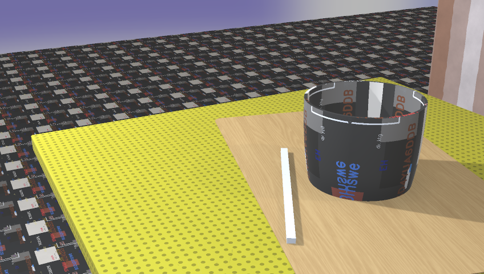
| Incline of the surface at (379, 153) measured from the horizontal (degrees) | 87 |
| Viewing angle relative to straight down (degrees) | 68 |
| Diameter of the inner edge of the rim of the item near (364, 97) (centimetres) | 16 |
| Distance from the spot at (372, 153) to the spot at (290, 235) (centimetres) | 15 |
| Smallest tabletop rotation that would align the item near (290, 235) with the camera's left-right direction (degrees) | 88 |
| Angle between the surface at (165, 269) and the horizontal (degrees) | 0 |
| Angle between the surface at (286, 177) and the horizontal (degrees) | 1 |
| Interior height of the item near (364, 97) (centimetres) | 11 |
